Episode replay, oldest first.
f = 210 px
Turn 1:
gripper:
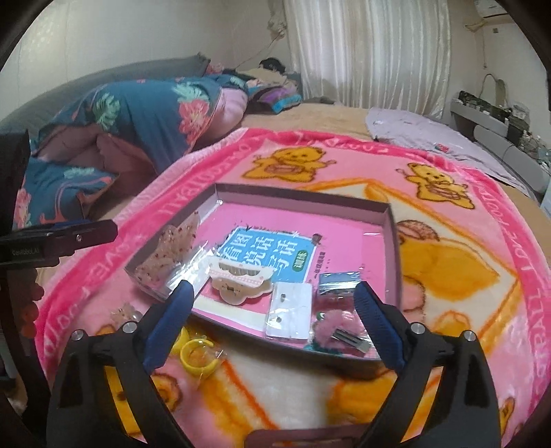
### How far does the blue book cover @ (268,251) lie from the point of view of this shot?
10.6 inches

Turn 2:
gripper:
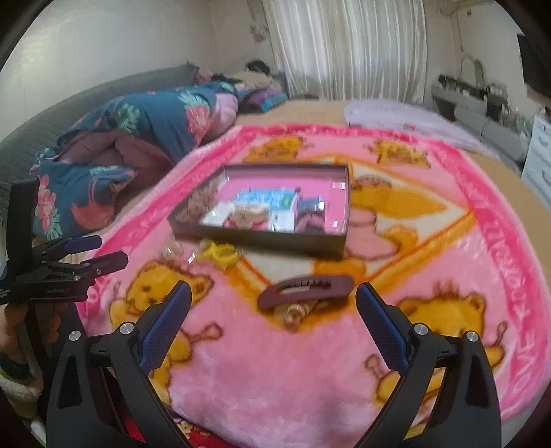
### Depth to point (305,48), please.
76.5 inches

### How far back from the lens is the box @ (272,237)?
11.3 inches

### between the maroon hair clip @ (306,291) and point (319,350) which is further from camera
the maroon hair clip @ (306,291)

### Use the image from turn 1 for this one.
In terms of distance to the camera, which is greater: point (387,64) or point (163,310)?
point (387,64)

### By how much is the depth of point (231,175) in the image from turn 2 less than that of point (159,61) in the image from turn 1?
25.8 inches

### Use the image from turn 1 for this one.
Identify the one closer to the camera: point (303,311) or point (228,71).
point (303,311)

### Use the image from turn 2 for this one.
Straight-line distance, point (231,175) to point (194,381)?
17.8 inches

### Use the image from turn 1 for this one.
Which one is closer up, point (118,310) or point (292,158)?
point (118,310)

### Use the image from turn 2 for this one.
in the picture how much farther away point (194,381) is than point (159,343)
4.0 inches

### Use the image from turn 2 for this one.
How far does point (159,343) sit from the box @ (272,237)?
8.9 inches

